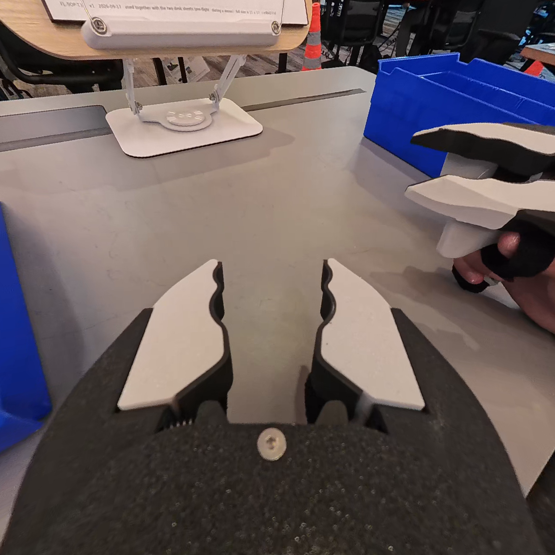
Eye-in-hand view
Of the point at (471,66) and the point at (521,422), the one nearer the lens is the point at (521,422).
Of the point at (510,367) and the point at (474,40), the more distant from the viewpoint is the point at (474,40).
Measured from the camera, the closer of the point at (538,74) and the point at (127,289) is the point at (127,289).
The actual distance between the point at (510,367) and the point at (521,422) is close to 0.042 metres.
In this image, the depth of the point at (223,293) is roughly 0.217 metres.
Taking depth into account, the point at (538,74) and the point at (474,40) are 2.099 metres apart.
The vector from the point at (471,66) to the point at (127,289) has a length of 0.639 metres.
